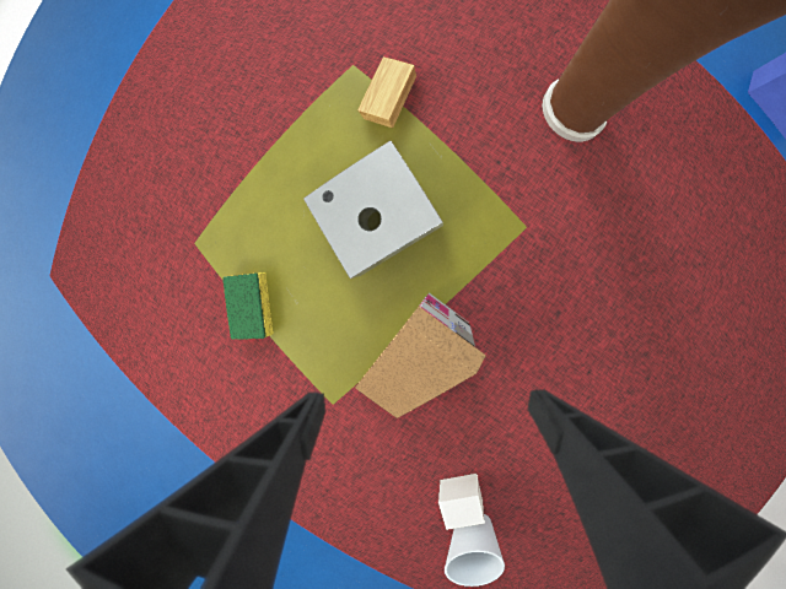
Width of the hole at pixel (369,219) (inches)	1 inch
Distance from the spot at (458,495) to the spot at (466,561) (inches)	5 inches
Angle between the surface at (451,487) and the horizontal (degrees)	90°
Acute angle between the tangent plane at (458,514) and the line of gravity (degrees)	90°
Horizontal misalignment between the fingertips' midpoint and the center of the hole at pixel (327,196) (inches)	7 inches
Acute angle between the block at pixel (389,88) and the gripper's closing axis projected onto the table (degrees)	67°
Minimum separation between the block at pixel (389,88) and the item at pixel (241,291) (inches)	10 inches
